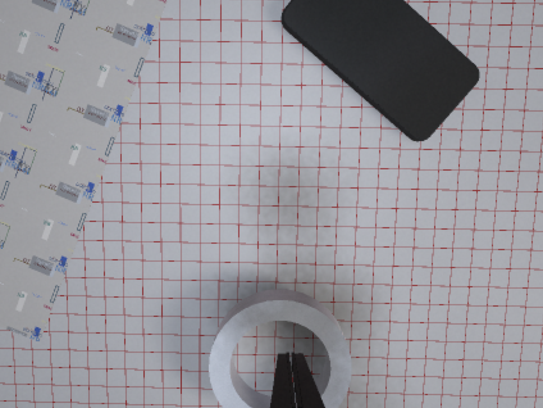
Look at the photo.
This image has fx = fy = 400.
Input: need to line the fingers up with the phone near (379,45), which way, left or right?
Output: That's right.
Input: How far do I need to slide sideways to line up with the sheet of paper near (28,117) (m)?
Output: Roughly 0.19 metres left for the sheet of paper near (28,117).
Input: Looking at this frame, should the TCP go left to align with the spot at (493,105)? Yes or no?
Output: No
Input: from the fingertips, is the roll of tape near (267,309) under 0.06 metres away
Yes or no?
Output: No
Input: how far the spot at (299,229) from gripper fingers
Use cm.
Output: Roughly 15 centimetres.
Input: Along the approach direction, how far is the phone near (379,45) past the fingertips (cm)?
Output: About 14 centimetres, forward only.
